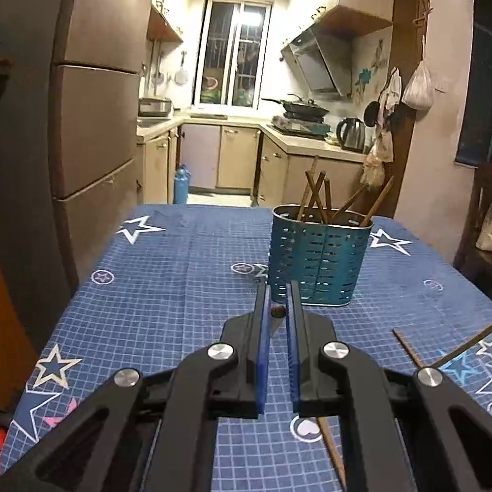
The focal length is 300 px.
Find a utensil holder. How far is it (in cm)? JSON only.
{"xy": [314, 253], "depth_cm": 43.2}
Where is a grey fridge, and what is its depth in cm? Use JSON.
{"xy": [56, 138], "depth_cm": 58.0}
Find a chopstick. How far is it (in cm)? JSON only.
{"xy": [365, 222], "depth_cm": 44.7}
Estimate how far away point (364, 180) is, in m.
1.635
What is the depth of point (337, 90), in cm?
216.1
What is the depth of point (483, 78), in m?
1.424
